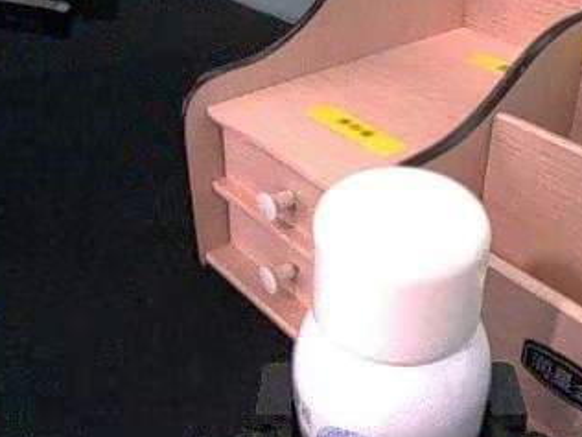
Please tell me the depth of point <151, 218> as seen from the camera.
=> ~39.7 centimeters
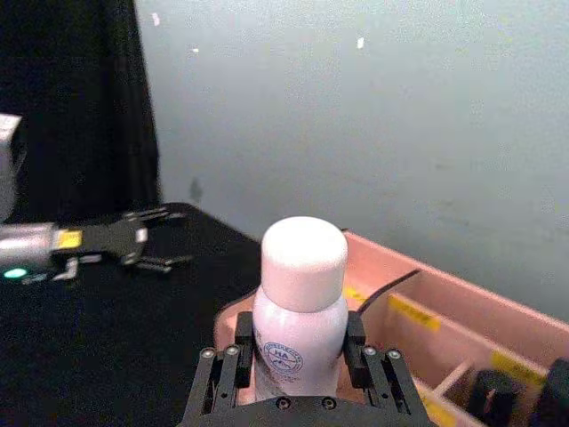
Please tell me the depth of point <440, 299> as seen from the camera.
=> ~34.7 centimeters
